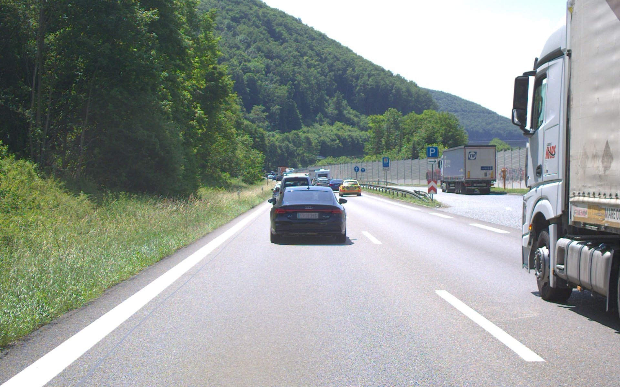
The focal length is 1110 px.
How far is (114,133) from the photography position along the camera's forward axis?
47551 millimetres

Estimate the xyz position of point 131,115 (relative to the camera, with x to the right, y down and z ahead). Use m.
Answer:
(-7.41, -3.08, 46.56)

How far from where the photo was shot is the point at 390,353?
9806 millimetres

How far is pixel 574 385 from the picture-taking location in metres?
8.41

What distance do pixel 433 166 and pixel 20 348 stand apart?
53004mm

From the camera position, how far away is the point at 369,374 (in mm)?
8787

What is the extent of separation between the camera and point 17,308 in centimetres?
1063

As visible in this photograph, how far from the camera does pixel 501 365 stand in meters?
9.21

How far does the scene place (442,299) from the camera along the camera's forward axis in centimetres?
1451

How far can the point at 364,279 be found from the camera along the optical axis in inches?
678

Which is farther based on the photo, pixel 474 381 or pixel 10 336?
pixel 10 336

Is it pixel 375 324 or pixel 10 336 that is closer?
pixel 10 336

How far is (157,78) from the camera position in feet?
154

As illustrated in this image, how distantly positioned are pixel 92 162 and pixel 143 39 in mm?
5554

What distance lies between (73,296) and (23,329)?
9.30ft

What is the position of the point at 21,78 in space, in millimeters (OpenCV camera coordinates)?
(-12902, -4971, 49802)

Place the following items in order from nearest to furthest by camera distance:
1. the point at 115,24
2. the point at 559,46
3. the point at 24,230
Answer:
1. the point at 559,46
2. the point at 24,230
3. the point at 115,24

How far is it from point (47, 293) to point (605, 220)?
632 centimetres

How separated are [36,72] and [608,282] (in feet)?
140

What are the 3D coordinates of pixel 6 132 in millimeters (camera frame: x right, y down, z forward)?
(-14057, -2651, 51593)

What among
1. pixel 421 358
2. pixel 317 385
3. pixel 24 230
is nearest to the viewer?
pixel 317 385

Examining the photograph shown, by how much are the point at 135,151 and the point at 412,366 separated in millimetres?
38241

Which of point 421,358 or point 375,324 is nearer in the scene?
point 421,358
